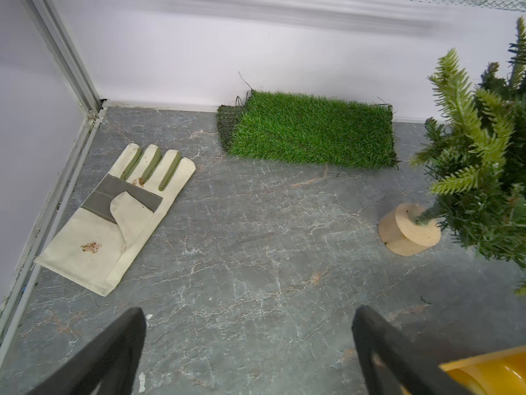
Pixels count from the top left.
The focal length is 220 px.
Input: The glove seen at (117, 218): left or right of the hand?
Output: Easy: left.
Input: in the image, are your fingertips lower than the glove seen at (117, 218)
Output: Yes.
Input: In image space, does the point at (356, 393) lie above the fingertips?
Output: No.
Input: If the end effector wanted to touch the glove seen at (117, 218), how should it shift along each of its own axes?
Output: It's 20.9 centimetres left, 11.1 centimetres down and 24.8 centimetres forward in the gripper's frame.
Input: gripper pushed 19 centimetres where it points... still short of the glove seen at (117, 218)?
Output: yes
